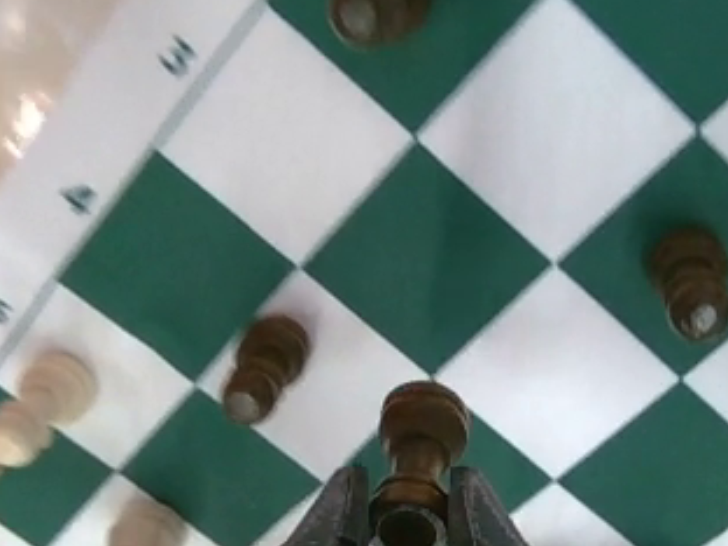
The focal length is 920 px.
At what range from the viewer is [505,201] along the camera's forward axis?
0.179 metres

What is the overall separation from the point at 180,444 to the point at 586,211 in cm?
10.8

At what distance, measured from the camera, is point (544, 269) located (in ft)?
0.599

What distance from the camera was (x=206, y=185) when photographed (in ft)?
0.622

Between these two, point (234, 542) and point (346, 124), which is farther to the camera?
point (234, 542)

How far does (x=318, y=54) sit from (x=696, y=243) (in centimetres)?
7.9

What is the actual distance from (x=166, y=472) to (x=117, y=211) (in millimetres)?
65

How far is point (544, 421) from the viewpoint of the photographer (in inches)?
7.70

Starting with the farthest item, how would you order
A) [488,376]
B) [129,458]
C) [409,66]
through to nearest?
[129,458] > [488,376] > [409,66]

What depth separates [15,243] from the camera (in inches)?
7.98

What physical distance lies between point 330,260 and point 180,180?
0.034 meters

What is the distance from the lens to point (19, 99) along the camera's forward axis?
191mm

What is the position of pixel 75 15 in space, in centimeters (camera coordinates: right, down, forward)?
(-5.4, -4.8, 18.2)

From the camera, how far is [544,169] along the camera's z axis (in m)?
0.175

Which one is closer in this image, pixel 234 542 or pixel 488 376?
pixel 488 376

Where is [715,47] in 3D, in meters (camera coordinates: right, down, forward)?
(0.062, -0.040, 0.162)

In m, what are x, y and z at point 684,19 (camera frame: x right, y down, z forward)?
(0.056, -0.044, 0.161)

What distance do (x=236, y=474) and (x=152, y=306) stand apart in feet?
0.148

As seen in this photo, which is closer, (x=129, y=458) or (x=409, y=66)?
(x=409, y=66)

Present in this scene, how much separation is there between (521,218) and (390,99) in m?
0.034

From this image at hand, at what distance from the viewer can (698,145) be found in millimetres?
168

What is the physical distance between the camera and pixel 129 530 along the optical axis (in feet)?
0.709

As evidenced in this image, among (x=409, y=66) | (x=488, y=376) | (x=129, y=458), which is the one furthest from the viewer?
(x=129, y=458)
